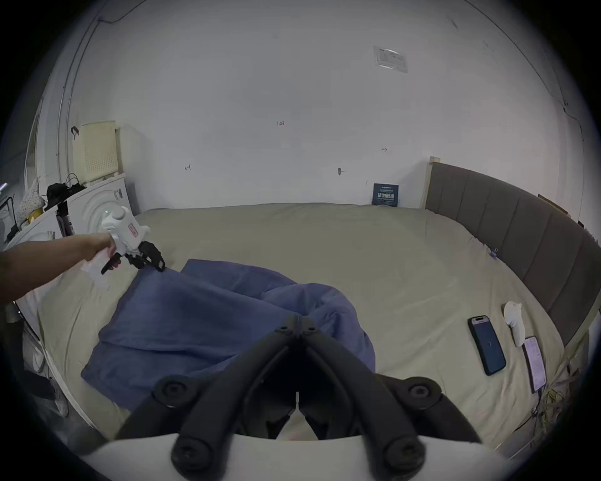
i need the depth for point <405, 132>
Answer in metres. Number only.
0.830
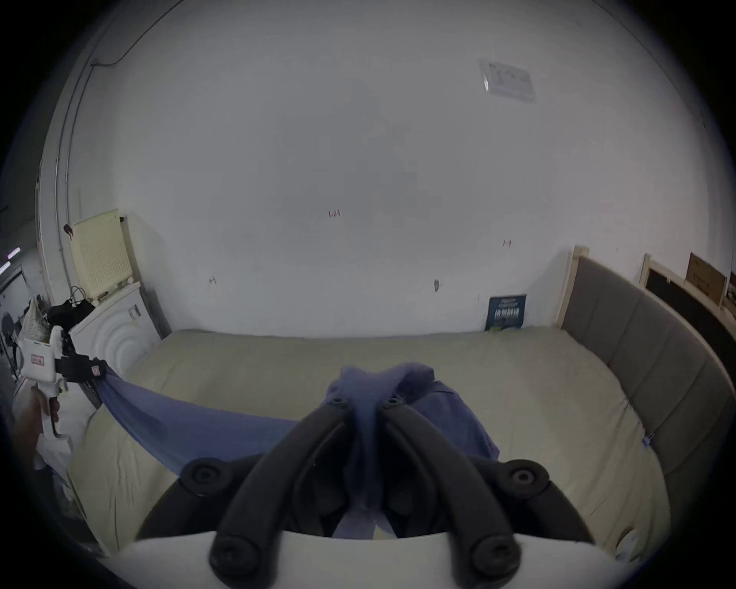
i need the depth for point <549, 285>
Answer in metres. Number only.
0.708
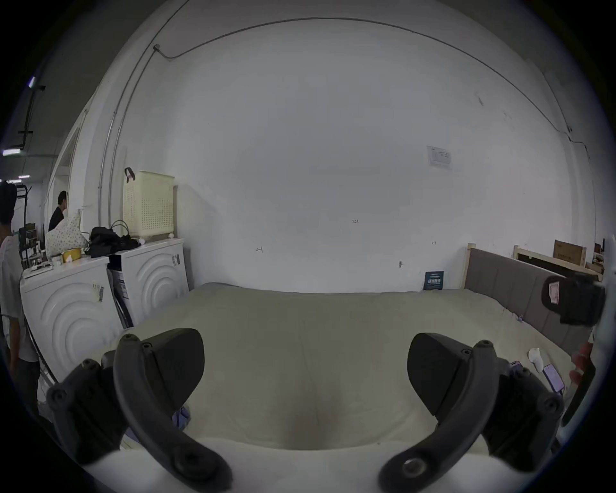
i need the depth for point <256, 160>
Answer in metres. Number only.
1.124
